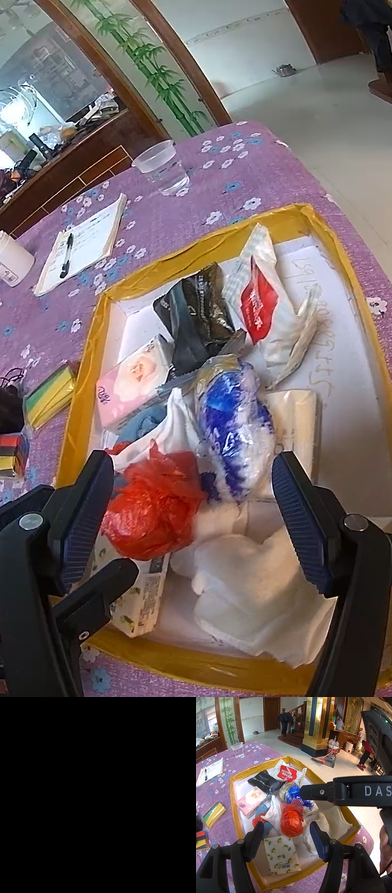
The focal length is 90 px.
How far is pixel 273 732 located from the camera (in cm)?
356.8

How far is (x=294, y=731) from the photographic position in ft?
8.840

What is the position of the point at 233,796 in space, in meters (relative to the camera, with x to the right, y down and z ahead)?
(-0.163, 0.001, 0.213)

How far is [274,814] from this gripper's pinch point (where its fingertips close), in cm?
5.9

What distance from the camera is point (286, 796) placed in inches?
8.14

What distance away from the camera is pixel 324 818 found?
17.9cm

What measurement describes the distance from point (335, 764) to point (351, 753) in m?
1.656

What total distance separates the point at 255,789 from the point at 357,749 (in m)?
4.652

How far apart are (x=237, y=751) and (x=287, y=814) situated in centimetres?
47.2

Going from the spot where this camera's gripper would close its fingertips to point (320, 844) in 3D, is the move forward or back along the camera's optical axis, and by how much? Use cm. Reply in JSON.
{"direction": "back", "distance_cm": 5.3}

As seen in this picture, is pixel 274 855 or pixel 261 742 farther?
pixel 261 742

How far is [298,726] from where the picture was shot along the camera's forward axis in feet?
8.930

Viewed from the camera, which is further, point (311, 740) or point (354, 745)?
point (354, 745)

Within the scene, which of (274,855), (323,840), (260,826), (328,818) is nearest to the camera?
(323,840)

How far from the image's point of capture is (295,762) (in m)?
0.305

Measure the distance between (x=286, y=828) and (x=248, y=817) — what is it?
0.122m

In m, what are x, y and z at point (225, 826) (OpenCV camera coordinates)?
(-0.178, 0.082, 0.184)

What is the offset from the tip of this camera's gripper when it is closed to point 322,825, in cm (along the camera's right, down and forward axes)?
(6.8, 2.0, 4.0)

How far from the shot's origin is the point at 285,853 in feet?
0.440

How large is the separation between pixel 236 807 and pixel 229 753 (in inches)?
19.31

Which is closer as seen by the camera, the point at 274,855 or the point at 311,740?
the point at 274,855

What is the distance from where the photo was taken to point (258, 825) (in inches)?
3.92

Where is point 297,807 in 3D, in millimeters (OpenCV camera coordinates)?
(5, 21, 156)

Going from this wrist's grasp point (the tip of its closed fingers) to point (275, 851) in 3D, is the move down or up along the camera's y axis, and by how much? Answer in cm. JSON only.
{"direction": "down", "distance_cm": 5.8}

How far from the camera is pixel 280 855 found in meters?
0.133

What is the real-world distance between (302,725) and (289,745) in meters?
1.135

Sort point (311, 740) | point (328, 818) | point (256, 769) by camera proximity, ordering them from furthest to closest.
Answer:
1. point (311, 740)
2. point (256, 769)
3. point (328, 818)
